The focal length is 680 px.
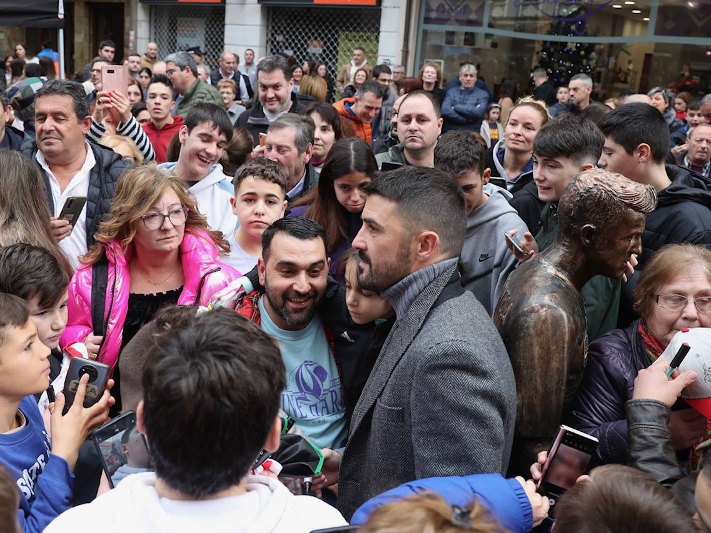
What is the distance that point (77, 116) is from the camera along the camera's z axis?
3958 mm

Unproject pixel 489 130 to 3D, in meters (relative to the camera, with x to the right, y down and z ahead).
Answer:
(1.71, -1.73, 8.60)

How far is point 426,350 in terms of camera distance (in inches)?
74.1

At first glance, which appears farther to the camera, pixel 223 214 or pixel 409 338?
pixel 223 214

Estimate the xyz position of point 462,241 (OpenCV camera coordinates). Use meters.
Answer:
(0.35, -0.08, 2.22)

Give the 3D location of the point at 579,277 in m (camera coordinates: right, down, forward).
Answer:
(0.79, 0.04, 2.38)

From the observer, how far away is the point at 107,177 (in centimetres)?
402

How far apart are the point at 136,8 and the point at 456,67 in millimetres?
8440

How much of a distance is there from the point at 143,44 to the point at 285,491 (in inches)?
690

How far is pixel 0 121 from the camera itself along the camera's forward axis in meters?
5.18

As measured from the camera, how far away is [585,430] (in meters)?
2.34

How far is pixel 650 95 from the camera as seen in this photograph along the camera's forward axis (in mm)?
9020

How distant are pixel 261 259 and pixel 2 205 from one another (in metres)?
1.39

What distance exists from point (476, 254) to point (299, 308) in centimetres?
129

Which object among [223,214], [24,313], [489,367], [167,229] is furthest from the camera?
[223,214]

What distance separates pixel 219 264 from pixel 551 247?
168 cm

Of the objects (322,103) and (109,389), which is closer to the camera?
(109,389)

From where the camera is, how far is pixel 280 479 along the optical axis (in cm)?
204

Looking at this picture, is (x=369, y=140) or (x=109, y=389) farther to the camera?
(x=369, y=140)

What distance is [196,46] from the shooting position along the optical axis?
15.5m

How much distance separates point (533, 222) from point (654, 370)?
230cm

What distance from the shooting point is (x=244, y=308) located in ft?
9.14

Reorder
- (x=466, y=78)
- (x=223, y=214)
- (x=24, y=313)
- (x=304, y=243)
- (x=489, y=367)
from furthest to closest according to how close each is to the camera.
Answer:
(x=466, y=78) > (x=223, y=214) > (x=304, y=243) > (x=24, y=313) > (x=489, y=367)
